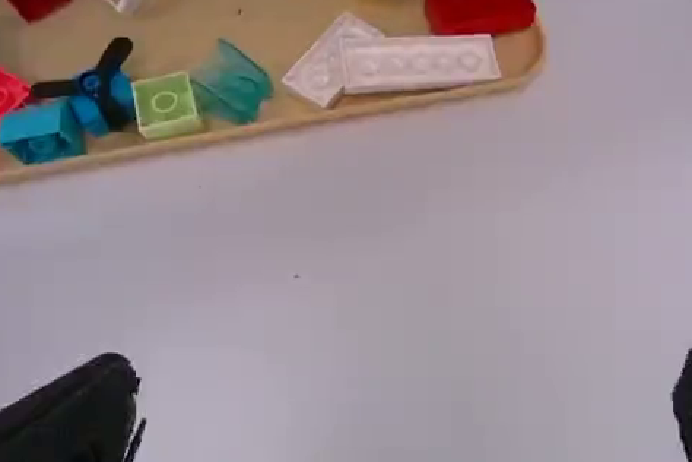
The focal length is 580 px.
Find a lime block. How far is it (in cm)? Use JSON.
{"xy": [168, 105], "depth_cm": 32.0}
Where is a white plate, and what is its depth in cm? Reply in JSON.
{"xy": [418, 65], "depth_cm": 34.5}
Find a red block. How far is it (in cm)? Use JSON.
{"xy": [481, 2], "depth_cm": 36.2}
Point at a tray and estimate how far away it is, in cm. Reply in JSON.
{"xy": [374, 105], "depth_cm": 34.3}
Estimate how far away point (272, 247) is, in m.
0.315
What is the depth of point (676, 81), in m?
0.376
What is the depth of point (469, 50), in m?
0.352
